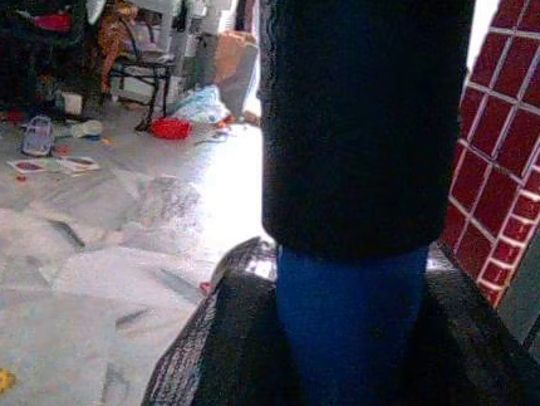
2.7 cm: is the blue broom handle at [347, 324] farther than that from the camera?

yes

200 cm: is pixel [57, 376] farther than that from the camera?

no

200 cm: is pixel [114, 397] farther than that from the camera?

no

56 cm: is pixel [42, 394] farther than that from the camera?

yes

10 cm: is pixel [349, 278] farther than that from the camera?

no

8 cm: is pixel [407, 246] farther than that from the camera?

no

